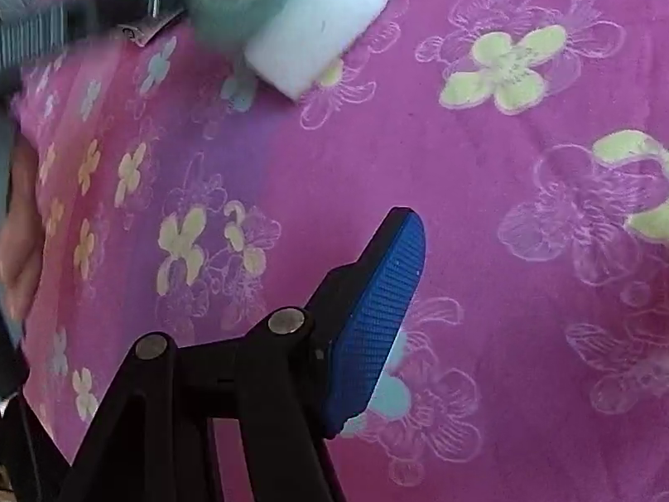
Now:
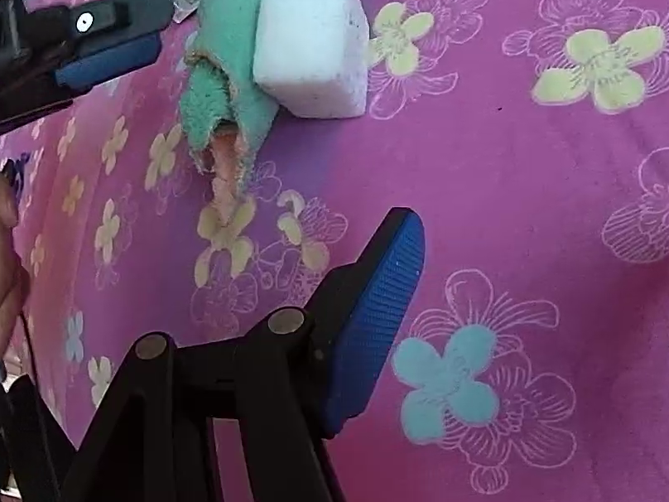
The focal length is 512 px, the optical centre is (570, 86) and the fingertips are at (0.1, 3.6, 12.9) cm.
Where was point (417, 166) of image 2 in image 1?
[339, 172]
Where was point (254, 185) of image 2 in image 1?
[205, 197]
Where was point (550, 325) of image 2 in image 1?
[453, 322]
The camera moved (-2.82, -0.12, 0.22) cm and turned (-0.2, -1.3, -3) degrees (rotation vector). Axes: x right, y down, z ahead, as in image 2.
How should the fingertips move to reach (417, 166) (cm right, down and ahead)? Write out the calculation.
In image 1: (339, 172)
Lens distortion: too large to triangulate
Depth ≈ 16.8 cm
Right of the camera ≈ -5.2 cm
Down from the camera ≈ 2.8 cm
From the fingertips = (right, down, depth) - fingertips = (-5.2, 2.8, 16.8) - (0.1, 3.6, 12.9) = (-5.3, -0.8, 3.9) cm
Between the fingers? no
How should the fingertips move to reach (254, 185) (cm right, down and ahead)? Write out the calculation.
In image 1: (205, 197)
Lens distortion: too large to triangulate
Depth ≈ 18.4 cm
Right of the camera ≈ -13.4 cm
Down from the camera ≈ 4.2 cm
From the fingertips = (right, down, depth) - fingertips = (-13.4, 4.2, 18.4) - (0.1, 3.6, 12.9) = (-13.5, 0.6, 5.5) cm
Between the fingers? no
